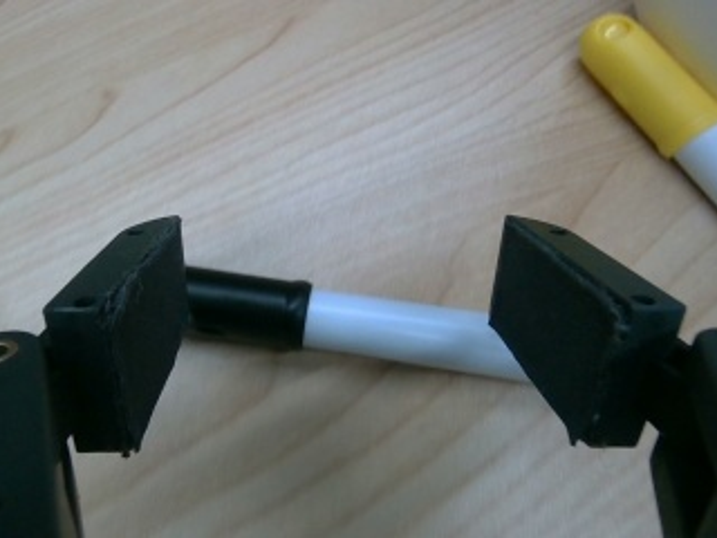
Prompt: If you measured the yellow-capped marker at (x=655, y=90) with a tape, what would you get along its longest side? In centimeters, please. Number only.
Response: 4

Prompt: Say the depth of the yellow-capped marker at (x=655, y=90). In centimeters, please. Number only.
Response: 14

